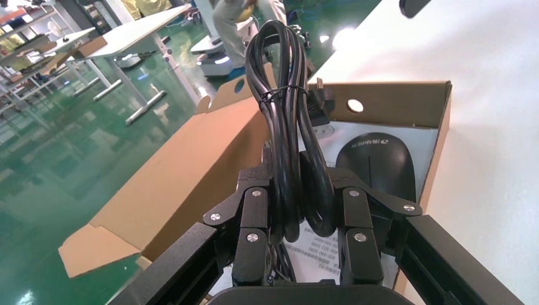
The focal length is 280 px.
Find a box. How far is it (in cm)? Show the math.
Position in the image: (83, 51)
Opposite edges: (73, 56), (104, 39)
Apparent span = sqrt((104 - 73)^2 + (56 - 39)^2) = 35 px
Actual span ≈ 22.4 cm
Depth = focal length * actual span / apparent span = 280 * 22.4 / 35 = 179.2 cm
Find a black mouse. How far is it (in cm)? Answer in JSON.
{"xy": [377, 168], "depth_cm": 20.8}
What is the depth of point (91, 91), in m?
3.948
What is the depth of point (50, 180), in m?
2.332
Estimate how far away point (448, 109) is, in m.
0.232
